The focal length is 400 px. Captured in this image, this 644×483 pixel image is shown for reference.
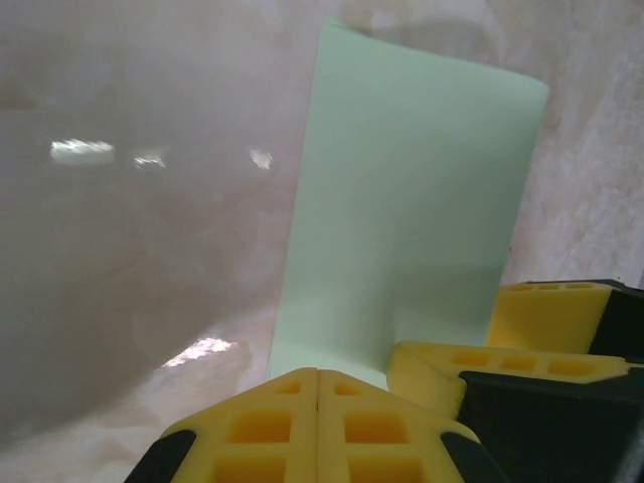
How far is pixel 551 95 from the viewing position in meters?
0.198

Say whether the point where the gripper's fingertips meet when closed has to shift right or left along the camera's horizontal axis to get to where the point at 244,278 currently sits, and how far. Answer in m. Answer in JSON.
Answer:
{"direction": "left", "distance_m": 0.020}

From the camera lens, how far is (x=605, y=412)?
7.2cm

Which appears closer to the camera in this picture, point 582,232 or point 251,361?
point 251,361

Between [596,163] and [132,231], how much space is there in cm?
30.4

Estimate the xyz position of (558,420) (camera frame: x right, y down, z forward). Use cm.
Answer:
(4.7, 3.4, 7.6)

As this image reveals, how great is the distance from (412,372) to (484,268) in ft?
0.203

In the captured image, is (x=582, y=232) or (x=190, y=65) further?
(x=582, y=232)

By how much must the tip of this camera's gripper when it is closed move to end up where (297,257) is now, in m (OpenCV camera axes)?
(-0.006, -0.031, 0.021)

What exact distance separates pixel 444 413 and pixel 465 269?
7.4cm

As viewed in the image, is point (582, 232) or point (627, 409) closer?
point (627, 409)

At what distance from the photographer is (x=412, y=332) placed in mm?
147

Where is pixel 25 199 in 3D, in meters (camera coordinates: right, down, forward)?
(-0.052, -0.008, 0.070)

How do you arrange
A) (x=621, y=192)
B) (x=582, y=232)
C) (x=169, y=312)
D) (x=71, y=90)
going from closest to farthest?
(x=71, y=90)
(x=169, y=312)
(x=582, y=232)
(x=621, y=192)

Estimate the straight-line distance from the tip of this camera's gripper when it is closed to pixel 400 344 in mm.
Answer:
49

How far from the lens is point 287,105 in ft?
0.328

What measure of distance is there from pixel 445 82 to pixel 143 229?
0.111 meters

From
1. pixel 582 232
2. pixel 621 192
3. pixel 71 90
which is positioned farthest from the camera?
pixel 621 192

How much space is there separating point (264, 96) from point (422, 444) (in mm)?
80

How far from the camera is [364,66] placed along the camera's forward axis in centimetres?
11.3

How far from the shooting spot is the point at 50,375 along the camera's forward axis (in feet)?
0.261

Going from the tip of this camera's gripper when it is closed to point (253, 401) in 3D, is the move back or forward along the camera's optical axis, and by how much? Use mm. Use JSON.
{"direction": "back", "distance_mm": 20}

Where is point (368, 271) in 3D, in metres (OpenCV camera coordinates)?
(0.018, 0.009, 0.135)

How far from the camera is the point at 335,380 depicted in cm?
8.4

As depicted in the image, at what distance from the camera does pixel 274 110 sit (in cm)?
9.8

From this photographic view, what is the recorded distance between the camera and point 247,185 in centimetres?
9.8

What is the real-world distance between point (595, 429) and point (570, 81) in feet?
0.658
